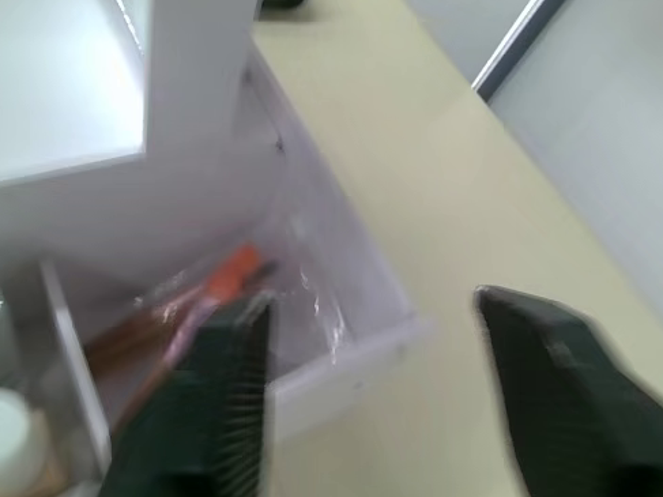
Q1. distance camera pixel (100, 189)
Round it. Say it as you would aloud.
A1. twenty-two centimetres

Q2. Is pixel (70, 187) nearer to the point the photo was taken from than pixel (97, 30)? Answer yes or no.
A2. yes

Q3. What is the distance between the camera and pixel (19, 251)? Round it. Say it as you would aloud.
A3. twenty-two centimetres

Q4. How far back from the lens is pixel (149, 8)? Round it. Say it as you would aloud.
A4. sixteen centimetres

Q5. Find the depth of pixel (328, 229). Round it. Say it as you would aloud.
A5. twenty-six centimetres

